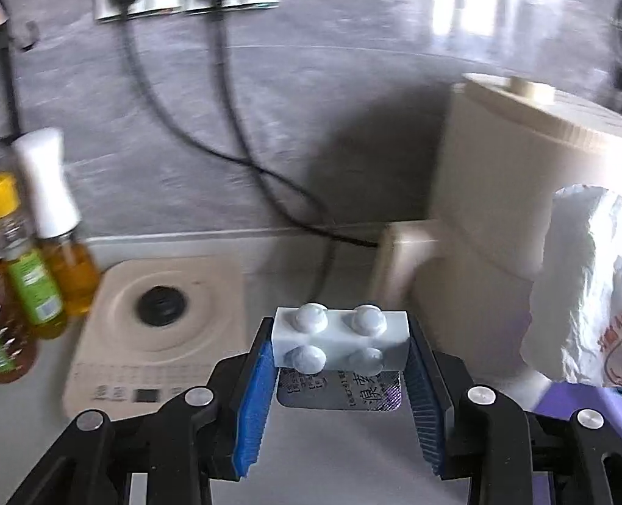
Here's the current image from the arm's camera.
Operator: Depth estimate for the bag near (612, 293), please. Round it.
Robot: Estimated at 10 cm.
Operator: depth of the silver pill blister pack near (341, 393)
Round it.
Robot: Around 12 cm.
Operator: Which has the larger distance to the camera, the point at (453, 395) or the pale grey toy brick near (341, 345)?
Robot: It's the pale grey toy brick near (341, 345).
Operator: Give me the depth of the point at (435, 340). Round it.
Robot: 35 cm, roughly.
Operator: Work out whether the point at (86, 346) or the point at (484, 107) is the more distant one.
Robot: The point at (86, 346) is the more distant one.
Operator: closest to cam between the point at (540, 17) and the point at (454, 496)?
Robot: The point at (454, 496) sits closer.
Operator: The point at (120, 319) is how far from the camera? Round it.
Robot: 34 cm.
